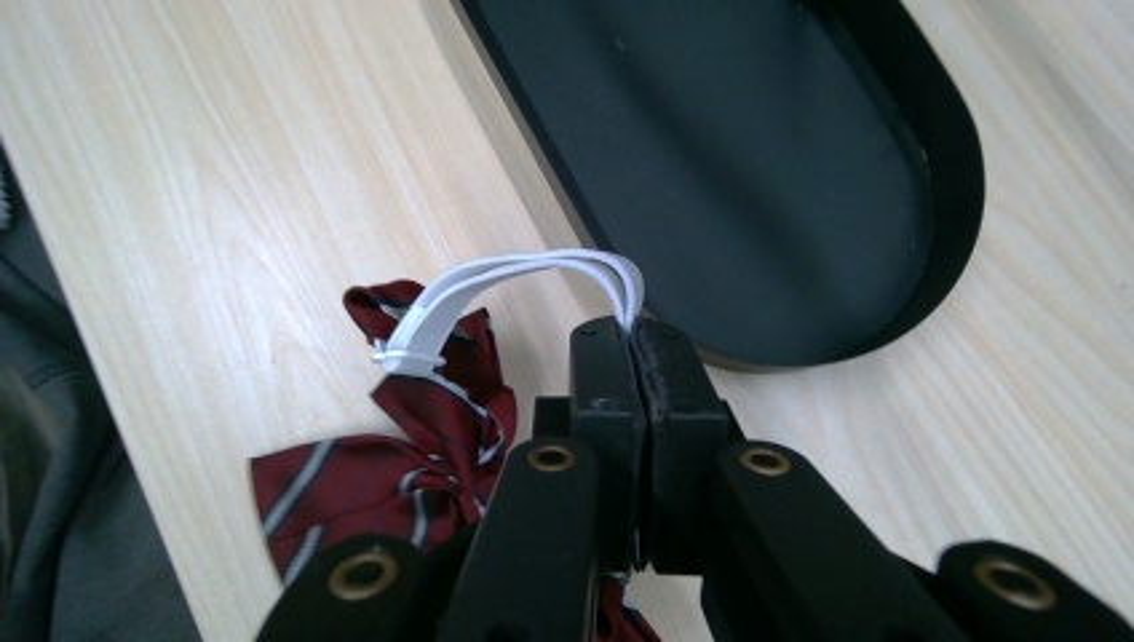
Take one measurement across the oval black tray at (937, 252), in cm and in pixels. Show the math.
True span ≈ 16.4 cm
Edge pixels: (562, 184), (982, 184)
Span in the image = 982 − 562 = 420 px
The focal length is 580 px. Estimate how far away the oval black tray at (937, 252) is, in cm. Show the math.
Depth = focal length × true span / span in the image = 580 × 16.4 / 420 = 22.6 cm
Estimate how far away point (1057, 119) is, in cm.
25.7
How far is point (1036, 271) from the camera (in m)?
0.244
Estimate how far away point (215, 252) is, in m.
0.240
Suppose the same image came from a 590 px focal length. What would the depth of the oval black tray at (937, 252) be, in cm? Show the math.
Depth = focal length × true span / span in the image = 590 × 16.4 / 420 = 23.0 cm
